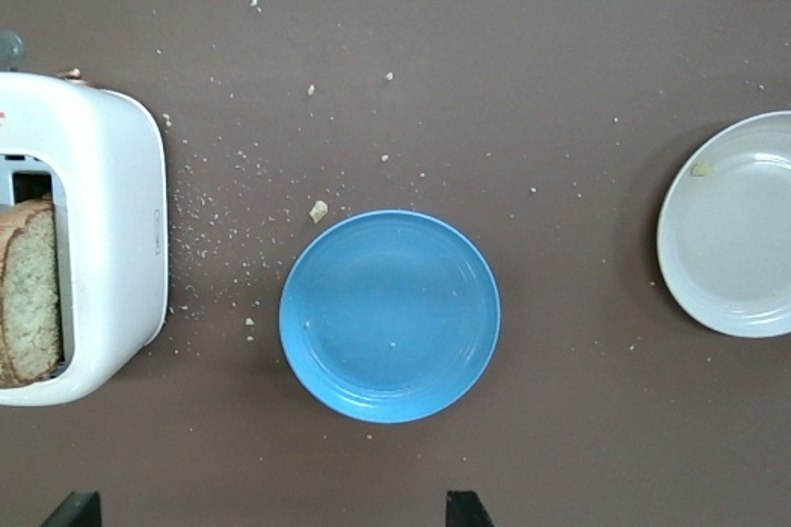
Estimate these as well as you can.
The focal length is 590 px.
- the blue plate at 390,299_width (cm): 19.7
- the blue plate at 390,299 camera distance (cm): 54.1
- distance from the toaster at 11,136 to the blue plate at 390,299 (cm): 33.3
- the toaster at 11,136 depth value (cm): 36.1
